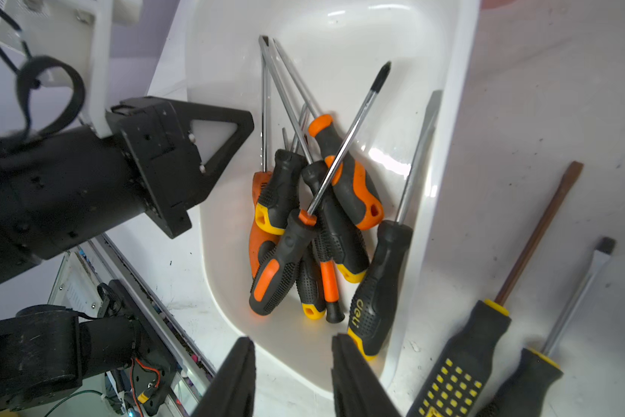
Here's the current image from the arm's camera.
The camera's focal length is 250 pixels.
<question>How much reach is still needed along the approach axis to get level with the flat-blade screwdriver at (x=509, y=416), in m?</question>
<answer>About 0.016 meters, forward only.</answer>
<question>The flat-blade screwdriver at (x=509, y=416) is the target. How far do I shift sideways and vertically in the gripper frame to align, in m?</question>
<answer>You'd move 0.122 meters right and 0.073 meters down.</answer>
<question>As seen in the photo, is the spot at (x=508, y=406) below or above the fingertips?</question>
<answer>The spot at (x=508, y=406) appears below the fingertips in the photo.</answer>
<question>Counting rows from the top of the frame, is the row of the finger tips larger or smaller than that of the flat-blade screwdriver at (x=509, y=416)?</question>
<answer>The row number is smaller for the finger tips.</answer>
